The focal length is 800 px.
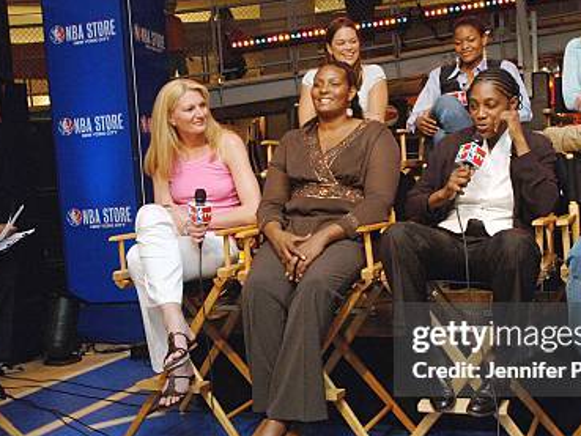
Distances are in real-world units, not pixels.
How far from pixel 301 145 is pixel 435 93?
4.02ft

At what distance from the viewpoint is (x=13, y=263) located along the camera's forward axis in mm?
3614

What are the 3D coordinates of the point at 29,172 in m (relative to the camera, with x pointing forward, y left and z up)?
(5.69, 1.84, 0.32)

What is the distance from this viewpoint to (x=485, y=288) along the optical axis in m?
3.19

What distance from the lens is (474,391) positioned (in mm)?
2900

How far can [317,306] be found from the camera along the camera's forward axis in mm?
2937

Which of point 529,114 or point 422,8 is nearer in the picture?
point 529,114

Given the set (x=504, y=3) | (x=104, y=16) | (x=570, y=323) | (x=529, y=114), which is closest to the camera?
(x=570, y=323)

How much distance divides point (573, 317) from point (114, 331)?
3.62m

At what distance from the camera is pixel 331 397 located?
2996mm

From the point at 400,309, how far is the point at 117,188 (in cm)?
307

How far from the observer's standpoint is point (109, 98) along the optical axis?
556 centimetres

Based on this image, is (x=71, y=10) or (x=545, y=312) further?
(x=71, y=10)

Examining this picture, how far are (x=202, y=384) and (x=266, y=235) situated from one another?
2.23ft

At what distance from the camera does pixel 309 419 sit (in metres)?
2.86

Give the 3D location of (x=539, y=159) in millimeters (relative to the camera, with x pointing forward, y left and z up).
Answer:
(3200, -996, 233)

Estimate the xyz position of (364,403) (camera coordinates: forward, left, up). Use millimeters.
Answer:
(3665, -341, -856)

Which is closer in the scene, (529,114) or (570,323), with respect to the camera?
(570,323)

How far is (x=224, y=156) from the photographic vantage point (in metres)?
3.76

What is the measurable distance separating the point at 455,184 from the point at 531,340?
65 centimetres

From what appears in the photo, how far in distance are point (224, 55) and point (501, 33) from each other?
3537mm

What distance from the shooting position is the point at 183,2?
46.9ft

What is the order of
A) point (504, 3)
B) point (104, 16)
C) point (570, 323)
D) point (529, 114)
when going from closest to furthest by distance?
point (570, 323)
point (529, 114)
point (104, 16)
point (504, 3)
